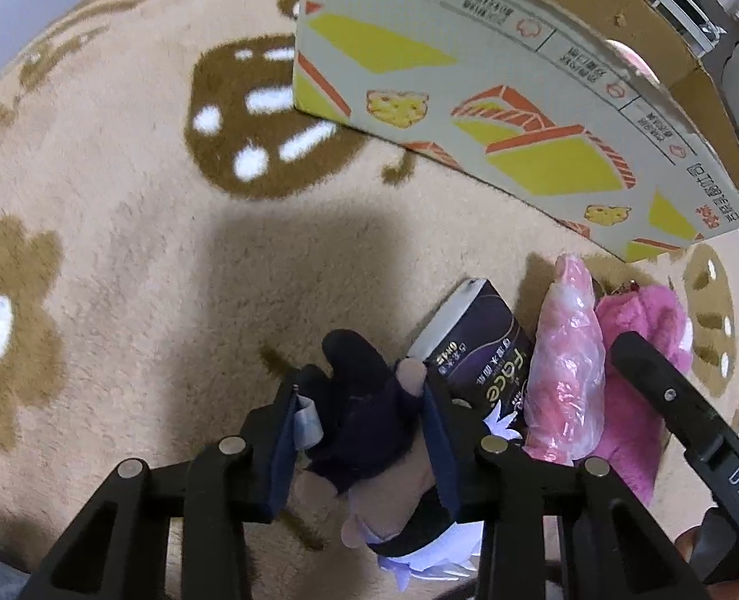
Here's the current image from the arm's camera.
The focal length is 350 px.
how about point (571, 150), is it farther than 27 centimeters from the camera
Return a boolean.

false

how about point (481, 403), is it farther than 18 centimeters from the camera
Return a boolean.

false

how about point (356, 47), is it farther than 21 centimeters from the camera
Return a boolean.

false

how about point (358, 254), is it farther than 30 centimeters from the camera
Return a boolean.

false

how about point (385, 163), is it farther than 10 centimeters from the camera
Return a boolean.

true

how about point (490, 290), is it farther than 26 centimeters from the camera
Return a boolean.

false

